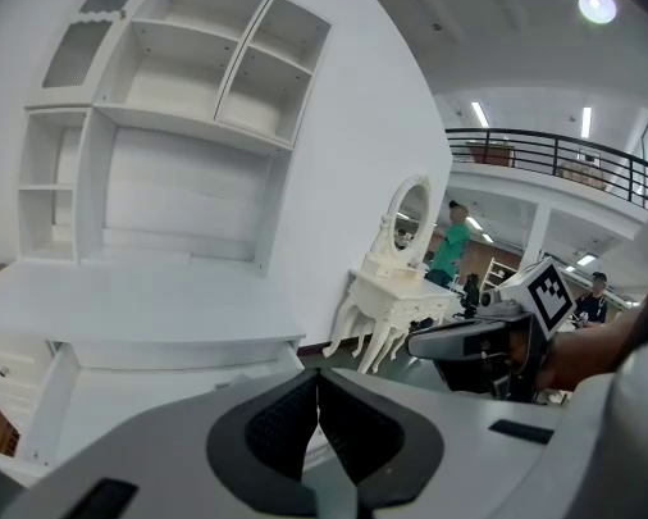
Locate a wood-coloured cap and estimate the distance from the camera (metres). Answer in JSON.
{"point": null, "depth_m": null}

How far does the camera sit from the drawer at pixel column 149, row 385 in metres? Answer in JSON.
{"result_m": 0.286}

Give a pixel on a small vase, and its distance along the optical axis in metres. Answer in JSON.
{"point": null, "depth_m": null}

